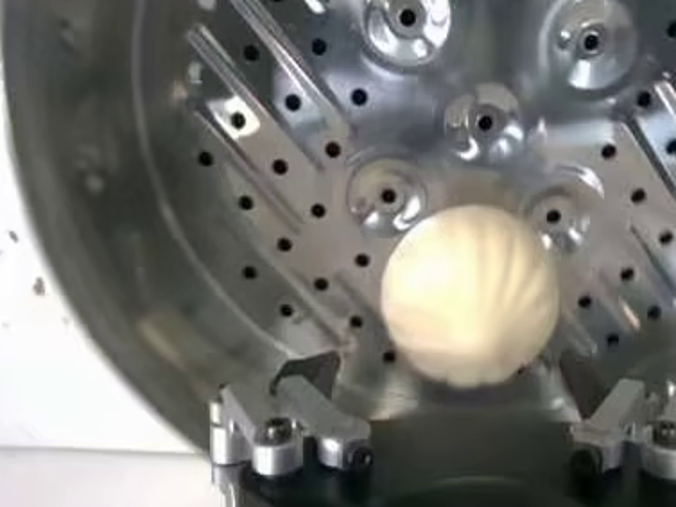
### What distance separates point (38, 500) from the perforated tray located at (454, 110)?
44.3 cm

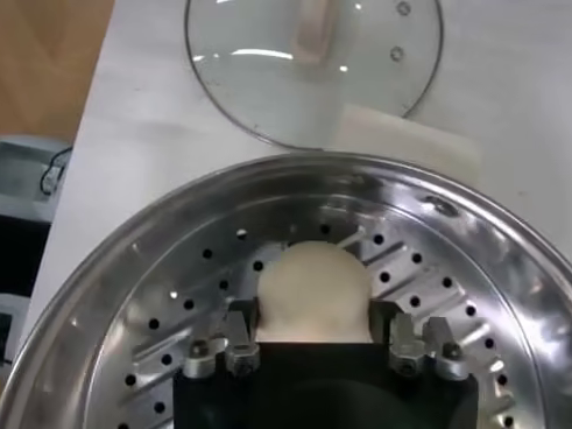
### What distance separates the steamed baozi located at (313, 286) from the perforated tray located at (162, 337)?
9.9 cm

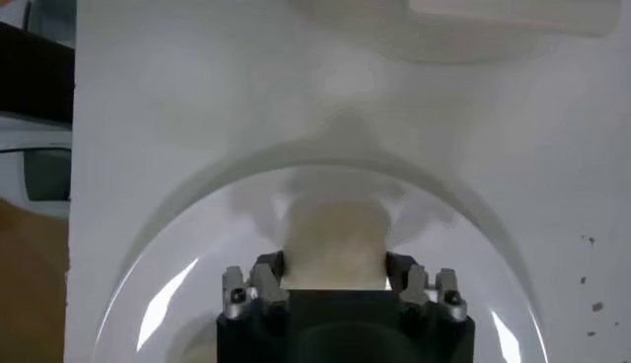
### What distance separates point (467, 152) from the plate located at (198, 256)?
21.6 cm

